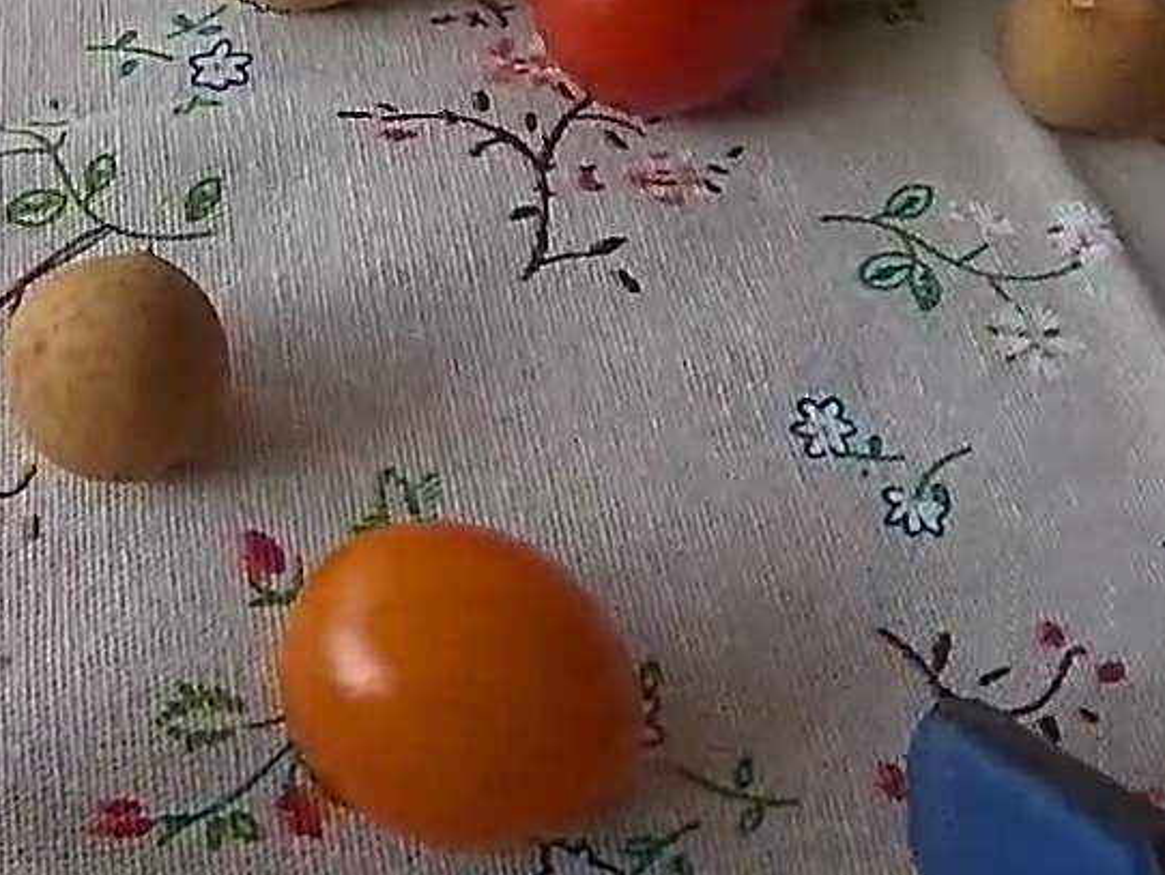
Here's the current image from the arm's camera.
- If the arm was aimed at the brown longan but stopped at the orange tomato @ column 456, row 682, on which side of its target did it miss, left or right?
1. right 2. left
- 1
- If this shot were displayed unmirrored, unlike a selfie preview, is the orange tomato @ column 456, row 682 on the right or left of the brown longan?
1. right 2. left
- 1
